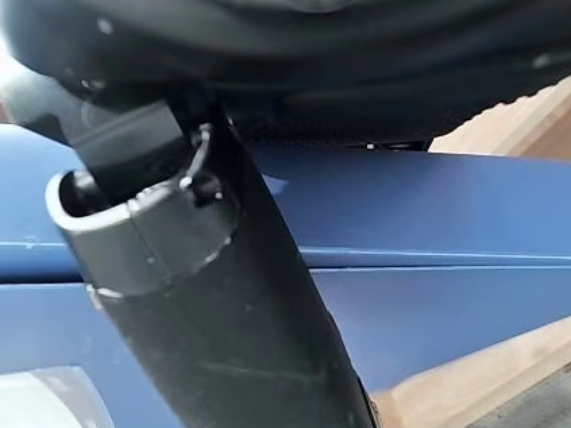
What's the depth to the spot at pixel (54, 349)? It's 4.0 inches away.
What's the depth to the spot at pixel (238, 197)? It's 2.3 inches away.
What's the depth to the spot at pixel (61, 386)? It's 4.5 inches away.
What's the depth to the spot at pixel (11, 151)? It's 3.5 inches away.
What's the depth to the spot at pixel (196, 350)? It's 2.4 inches away.
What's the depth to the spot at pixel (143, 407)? It's 5.1 inches away.
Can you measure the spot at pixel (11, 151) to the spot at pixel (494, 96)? They're about 3.7 inches apart.
